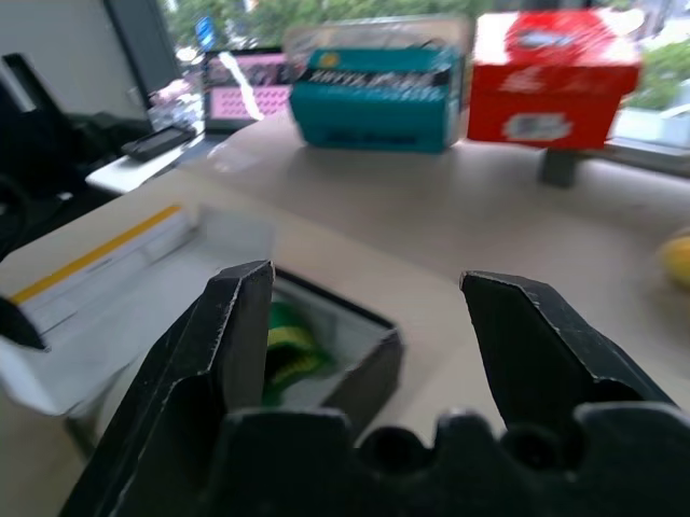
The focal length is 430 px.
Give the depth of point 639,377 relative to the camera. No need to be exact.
Roughly 63 mm
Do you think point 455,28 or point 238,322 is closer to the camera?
Point 238,322
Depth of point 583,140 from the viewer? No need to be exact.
Roughly 393 mm
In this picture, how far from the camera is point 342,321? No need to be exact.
Roughly 309 mm
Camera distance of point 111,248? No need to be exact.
Roughly 340 mm
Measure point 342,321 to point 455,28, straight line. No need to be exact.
Roughly 427 mm
